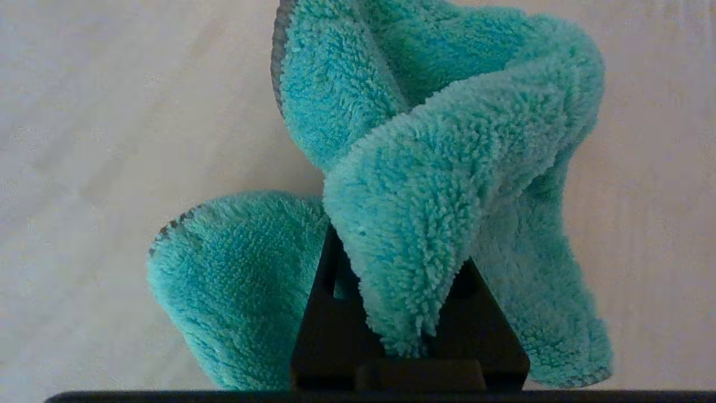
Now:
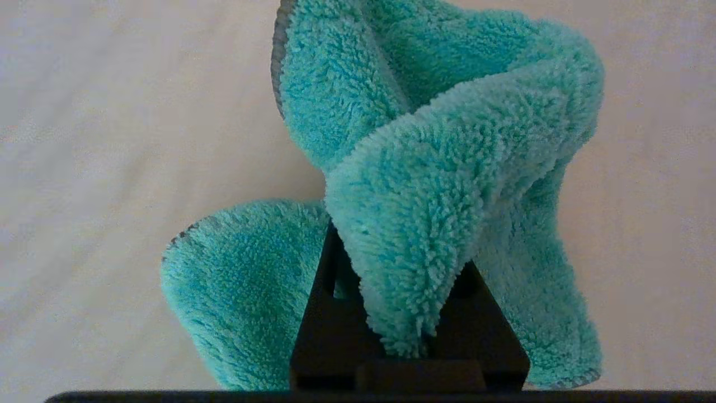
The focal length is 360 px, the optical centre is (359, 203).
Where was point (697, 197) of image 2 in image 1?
out of view
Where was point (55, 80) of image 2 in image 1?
[255, 145]
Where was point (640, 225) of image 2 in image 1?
out of view
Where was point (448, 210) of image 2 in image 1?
moved
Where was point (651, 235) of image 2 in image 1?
out of view
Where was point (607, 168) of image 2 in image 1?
out of view
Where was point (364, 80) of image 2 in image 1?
moved
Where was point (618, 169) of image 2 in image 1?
out of view
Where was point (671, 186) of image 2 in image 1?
out of view
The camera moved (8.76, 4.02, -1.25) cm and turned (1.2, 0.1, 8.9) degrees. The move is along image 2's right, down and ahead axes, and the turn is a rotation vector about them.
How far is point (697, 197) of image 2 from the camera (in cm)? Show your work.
Same point in image 1: out of view, so can't triangulate
Depth by eye ≈ 18.0 cm
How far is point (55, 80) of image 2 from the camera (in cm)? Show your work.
Same point in image 1: (255, 145)
Lens distortion: small
Corrected for the turn = (255, 145) rotated by (-1.2, -0.1, -8.9) degrees = (247, 169)
Parallax in x = 247 - 55 = 192 px
Pixels from centre = 247 - 359 = -112 px
Depth = (focal length × move right - pixels from centre × move ahead) / parallax = (360 × 8.76 - (-112) × (-1.25)) / 192 = (3153.6 - 140) / 192 = 3013.6 / 192 = 15.7 cm
